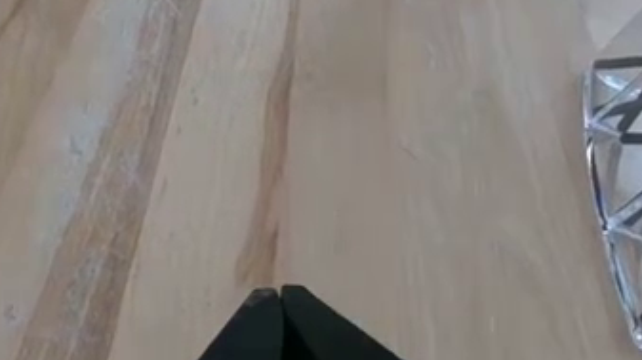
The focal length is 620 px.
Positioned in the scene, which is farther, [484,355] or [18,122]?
[484,355]

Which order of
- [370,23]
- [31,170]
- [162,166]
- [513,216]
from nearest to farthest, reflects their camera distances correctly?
1. [31,170]
2. [162,166]
3. [513,216]
4. [370,23]

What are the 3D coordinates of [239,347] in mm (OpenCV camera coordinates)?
(-10, 21, 76)

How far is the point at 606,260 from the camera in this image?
0.931 ft

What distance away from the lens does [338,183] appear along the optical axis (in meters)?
0.246

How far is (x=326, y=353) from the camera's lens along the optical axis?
3.02 inches

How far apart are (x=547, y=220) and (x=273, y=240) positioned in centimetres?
13.1

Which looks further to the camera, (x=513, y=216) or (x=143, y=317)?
(x=513, y=216)

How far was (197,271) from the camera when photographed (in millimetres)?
196

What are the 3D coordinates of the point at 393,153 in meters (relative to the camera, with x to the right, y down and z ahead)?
(0.029, -0.011, 0.271)

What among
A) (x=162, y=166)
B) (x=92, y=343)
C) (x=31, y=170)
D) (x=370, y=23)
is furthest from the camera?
(x=370, y=23)

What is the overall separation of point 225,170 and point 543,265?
0.443ft

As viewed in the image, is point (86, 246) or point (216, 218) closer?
point (86, 246)

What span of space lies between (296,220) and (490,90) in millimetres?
151

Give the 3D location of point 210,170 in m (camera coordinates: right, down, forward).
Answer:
(-0.041, -0.003, 0.224)

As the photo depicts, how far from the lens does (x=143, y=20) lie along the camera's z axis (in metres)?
0.259

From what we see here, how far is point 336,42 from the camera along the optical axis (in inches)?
11.92

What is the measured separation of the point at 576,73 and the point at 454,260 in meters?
0.180

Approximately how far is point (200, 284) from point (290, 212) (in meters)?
0.048

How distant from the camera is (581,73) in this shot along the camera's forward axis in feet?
1.233

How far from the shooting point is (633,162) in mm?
338

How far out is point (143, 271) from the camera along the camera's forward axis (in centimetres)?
18.8

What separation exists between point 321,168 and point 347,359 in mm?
174
